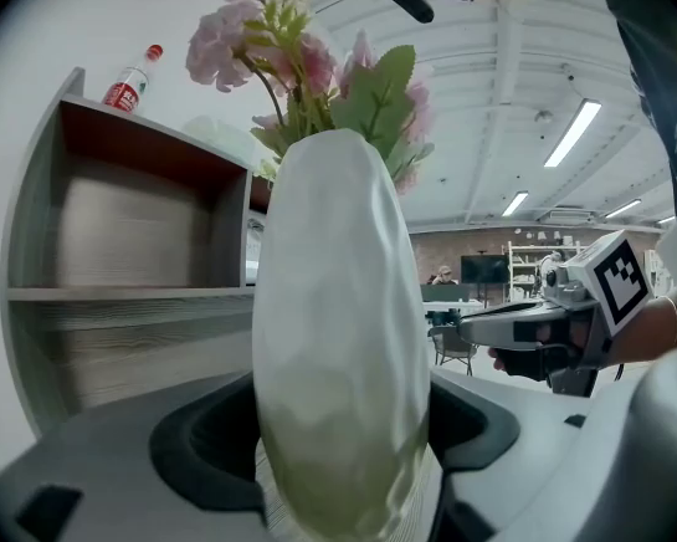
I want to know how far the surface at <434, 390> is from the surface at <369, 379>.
Approximately 3.9 cm.

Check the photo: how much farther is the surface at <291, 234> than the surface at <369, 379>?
Around 2.0 cm, I think.

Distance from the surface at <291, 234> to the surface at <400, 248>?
5.3 cm

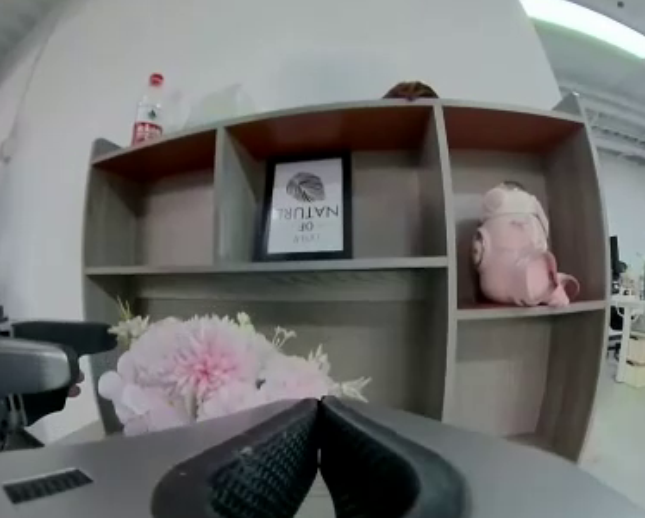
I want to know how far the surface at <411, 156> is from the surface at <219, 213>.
Approximately 36.0 cm.

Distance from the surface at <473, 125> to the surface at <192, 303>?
62.6 cm

